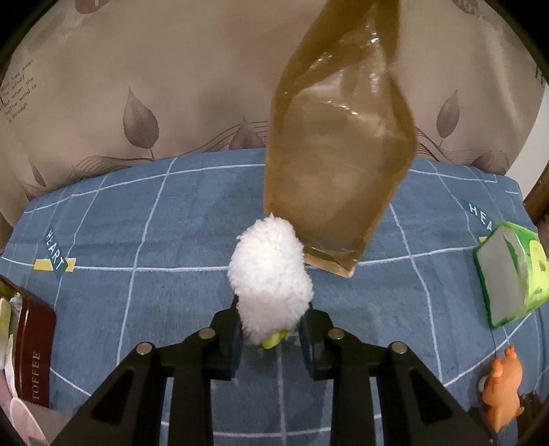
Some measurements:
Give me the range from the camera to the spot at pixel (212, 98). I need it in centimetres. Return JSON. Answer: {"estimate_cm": 19.9}
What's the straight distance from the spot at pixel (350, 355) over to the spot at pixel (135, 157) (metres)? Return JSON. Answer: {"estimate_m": 0.335}
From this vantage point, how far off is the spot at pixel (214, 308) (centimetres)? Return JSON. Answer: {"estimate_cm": 14.2}
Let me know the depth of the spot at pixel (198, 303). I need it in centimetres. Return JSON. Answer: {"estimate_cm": 14.4}
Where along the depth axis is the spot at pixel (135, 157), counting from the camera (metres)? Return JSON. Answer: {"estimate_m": 0.248}
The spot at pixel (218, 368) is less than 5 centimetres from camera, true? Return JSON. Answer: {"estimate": false}
